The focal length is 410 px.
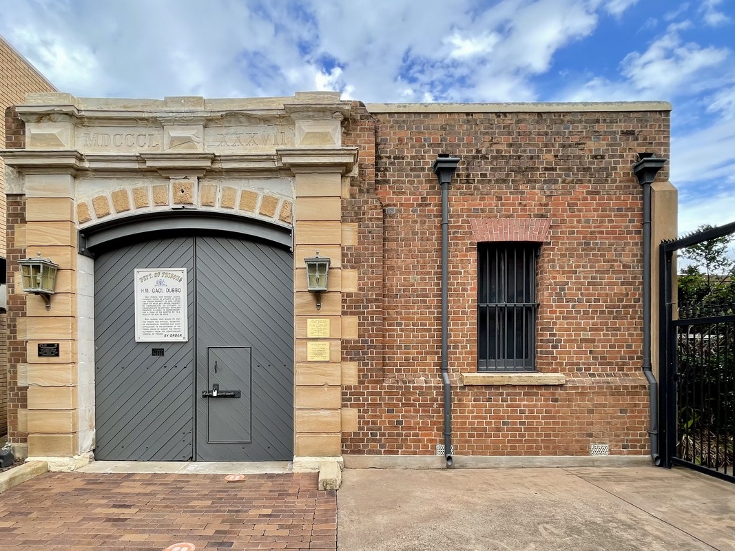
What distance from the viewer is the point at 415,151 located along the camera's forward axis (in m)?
5.85

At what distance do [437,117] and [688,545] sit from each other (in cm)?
543

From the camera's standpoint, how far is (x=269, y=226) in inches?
225

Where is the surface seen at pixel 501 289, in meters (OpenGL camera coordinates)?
(1.90, -0.20, -5.93)

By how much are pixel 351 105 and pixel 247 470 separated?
5.07 meters

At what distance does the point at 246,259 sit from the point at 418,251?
243cm

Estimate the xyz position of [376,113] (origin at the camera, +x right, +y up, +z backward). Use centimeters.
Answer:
(12, 229, -584)

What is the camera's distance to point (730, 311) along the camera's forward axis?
5.77 m

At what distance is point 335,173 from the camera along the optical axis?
5575 millimetres

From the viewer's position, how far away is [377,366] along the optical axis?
5593 millimetres

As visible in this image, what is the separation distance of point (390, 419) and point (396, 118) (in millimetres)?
4162

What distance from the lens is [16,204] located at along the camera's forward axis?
18.2 feet

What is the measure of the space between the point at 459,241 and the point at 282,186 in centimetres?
255

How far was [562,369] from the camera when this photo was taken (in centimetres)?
581

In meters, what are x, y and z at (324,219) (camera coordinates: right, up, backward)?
(-0.58, 0.76, -5.54)

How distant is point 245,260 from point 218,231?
1.83 ft

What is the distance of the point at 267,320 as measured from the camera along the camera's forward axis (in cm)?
578

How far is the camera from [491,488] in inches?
192
